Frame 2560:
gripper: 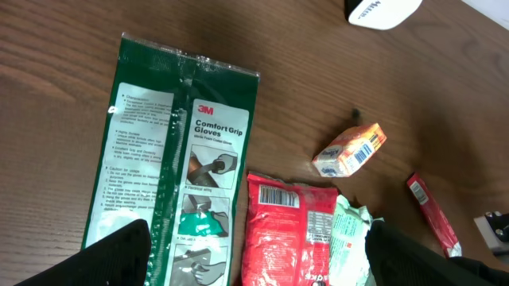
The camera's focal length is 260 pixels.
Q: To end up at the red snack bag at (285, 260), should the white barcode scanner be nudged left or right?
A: left
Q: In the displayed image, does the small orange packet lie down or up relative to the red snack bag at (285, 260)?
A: up
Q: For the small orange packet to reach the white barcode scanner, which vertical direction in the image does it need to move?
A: up
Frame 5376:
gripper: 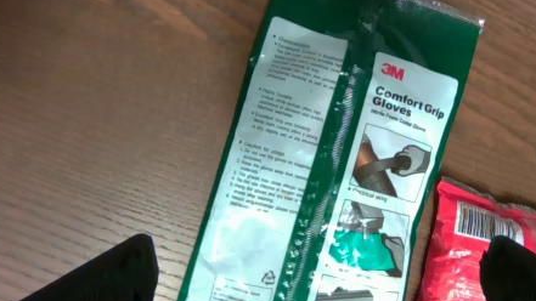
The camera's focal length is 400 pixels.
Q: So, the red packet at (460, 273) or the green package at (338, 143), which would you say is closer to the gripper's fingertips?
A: green package
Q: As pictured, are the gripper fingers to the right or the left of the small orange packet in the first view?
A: left
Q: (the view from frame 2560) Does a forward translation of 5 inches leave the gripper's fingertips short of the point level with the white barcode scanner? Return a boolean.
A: true
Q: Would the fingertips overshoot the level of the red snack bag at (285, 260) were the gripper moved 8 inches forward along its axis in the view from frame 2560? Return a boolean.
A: true
